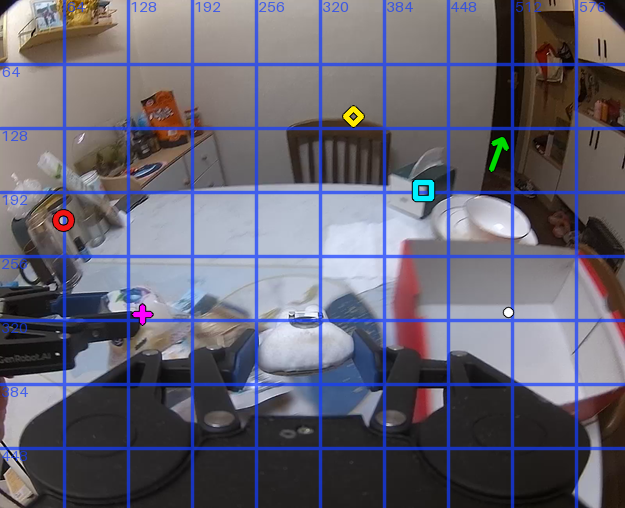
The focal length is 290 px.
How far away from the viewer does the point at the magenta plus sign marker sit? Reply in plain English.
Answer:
About 0.188 meters from the camera.
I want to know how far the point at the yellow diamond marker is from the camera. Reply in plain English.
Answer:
Approximately 1.116 meters.
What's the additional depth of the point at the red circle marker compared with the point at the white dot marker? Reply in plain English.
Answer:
Just about 0.158 meters.
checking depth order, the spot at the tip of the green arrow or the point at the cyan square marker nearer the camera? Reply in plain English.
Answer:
The point at the cyan square marker.
